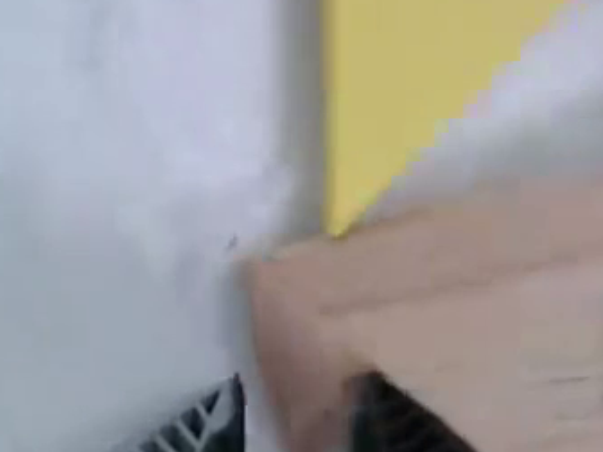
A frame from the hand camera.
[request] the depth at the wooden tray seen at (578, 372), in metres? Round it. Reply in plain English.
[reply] The wooden tray seen at (578, 372) is at a depth of 0.14 m.
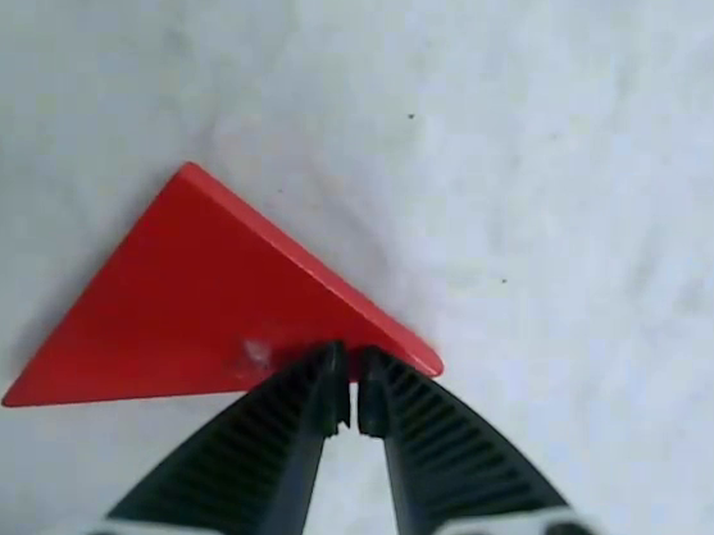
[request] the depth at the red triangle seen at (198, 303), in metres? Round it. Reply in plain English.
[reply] The red triangle seen at (198, 303) is at a depth of 0.12 m.
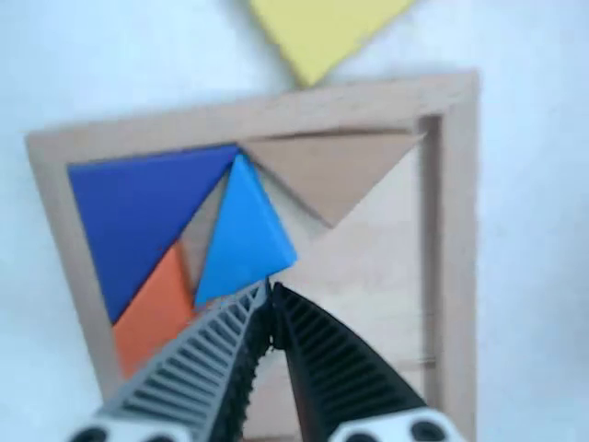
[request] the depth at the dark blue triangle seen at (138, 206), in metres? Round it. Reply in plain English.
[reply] The dark blue triangle seen at (138, 206) is at a depth of 0.11 m.
